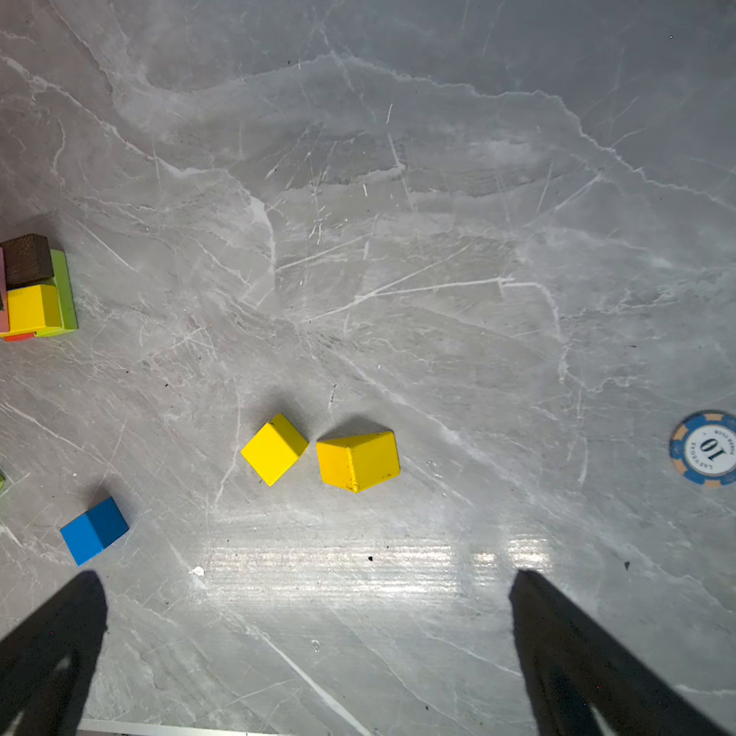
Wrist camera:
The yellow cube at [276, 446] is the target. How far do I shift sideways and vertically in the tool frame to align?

17 mm left, 83 mm down.

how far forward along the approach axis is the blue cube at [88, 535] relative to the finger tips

160 mm.

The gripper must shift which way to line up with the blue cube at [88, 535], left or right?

Left.

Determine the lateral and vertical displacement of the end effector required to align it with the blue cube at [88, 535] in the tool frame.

160 mm left, 163 mm down.

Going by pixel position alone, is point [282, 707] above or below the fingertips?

Below.

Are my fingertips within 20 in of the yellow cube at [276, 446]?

Yes.

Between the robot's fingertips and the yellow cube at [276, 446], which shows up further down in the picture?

The robot's fingertips.

